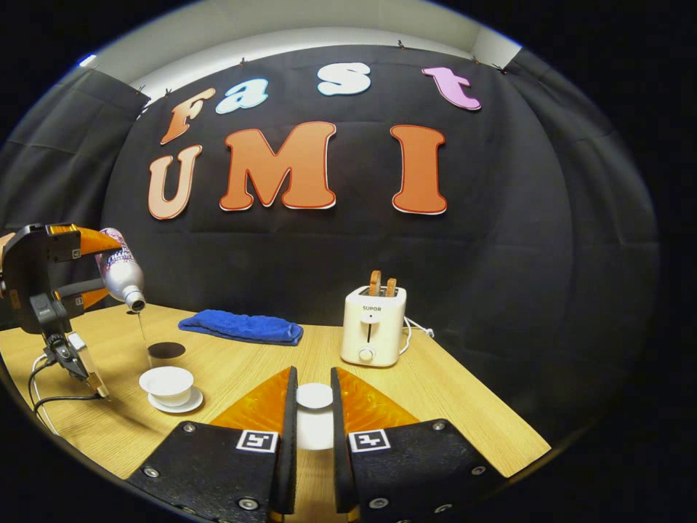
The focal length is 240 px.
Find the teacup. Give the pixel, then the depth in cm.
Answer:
(168, 383), 20.6 cm

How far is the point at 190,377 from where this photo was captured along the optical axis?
0.231m

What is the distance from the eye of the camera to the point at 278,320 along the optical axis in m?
0.657

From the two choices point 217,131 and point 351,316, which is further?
point 217,131

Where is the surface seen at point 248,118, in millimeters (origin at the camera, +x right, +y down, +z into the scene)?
(-321, -577, 616)

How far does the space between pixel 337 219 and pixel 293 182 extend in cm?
17.5

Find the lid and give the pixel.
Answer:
(315, 396)

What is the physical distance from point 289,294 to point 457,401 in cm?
55.2

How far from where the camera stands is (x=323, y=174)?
59.8 cm

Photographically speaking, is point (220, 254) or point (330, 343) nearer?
point (330, 343)

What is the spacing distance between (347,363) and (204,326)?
40.9cm

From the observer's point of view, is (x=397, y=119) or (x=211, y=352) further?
(x=397, y=119)

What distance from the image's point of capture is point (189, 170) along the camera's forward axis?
0.644 meters

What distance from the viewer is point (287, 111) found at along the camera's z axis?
59.8cm

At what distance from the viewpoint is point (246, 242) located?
652mm

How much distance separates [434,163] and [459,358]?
65.2 centimetres

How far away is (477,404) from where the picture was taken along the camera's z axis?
0.869 feet

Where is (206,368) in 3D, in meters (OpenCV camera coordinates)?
(-0.276, 0.246, 0.354)

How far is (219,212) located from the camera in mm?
648
